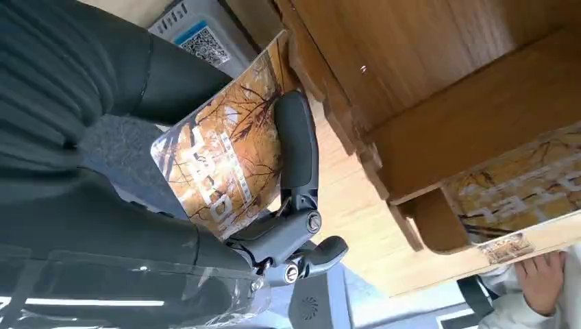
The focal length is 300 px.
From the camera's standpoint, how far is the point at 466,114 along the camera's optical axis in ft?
0.47

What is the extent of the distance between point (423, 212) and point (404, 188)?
0.03m

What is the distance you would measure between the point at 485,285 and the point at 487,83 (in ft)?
2.87

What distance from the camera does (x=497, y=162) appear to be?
121 mm

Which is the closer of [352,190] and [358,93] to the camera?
[358,93]

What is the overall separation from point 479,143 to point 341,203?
0.21 m

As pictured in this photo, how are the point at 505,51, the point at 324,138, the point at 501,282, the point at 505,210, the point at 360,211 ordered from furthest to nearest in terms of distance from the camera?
1. the point at 501,282
2. the point at 360,211
3. the point at 324,138
4. the point at 505,51
5. the point at 505,210

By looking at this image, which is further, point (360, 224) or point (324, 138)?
point (360, 224)

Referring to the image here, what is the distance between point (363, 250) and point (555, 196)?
34.4 cm

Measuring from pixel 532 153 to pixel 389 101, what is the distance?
0.246 feet

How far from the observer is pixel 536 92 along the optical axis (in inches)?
5.05

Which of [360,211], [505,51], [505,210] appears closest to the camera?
[505,210]

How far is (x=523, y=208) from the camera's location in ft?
0.33

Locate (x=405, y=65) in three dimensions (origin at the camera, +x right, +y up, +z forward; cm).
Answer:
(6.1, 5.5, 15.9)

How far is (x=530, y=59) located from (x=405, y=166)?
2.99 inches

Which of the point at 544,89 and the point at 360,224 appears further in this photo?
the point at 360,224

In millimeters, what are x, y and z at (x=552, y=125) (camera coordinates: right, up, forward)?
(103, 16, 116)

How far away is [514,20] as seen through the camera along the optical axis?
0.14m

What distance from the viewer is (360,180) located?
311 millimetres

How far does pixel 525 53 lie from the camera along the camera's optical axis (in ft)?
0.47

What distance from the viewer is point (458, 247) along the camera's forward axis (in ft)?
0.44

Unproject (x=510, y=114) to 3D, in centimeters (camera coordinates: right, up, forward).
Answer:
(9.7, 2.3, 13.0)

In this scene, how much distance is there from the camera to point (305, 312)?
1259 millimetres
